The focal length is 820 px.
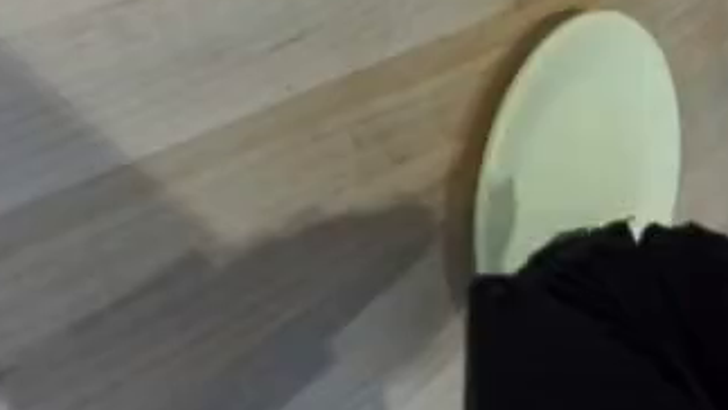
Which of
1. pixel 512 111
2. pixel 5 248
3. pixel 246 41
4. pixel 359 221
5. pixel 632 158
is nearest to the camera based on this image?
pixel 5 248

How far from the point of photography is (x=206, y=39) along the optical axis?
0.540 ft

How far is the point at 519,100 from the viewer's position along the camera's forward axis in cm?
22.6

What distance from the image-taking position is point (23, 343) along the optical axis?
0.151 metres

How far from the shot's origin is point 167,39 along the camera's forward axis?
15.9 cm

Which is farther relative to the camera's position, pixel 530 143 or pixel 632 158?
pixel 632 158

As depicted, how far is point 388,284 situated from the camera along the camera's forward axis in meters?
0.211

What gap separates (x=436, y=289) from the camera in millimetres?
225

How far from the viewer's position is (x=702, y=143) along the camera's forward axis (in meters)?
0.325

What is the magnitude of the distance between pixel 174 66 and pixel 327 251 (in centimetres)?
5.8

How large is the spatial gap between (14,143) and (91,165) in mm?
14

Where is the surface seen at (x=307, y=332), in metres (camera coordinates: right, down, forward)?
(-0.013, 0.030, 0.196)

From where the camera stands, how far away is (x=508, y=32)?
0.227 meters

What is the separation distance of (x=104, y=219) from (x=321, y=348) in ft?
0.212

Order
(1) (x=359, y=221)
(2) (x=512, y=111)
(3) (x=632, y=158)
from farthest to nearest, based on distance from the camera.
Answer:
(3) (x=632, y=158), (2) (x=512, y=111), (1) (x=359, y=221)

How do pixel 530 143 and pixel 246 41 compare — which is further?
pixel 530 143

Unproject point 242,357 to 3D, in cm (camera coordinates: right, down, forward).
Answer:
(-2.6, 3.3, 18.4)

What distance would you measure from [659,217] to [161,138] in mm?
196

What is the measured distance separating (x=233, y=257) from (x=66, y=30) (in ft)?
0.187

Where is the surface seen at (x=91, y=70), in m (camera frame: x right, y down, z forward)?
(-0.048, -0.024, 0.150)

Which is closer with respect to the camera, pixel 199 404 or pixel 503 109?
pixel 199 404

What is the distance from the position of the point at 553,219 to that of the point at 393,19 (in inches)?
3.61

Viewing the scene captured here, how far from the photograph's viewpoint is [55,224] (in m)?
0.151
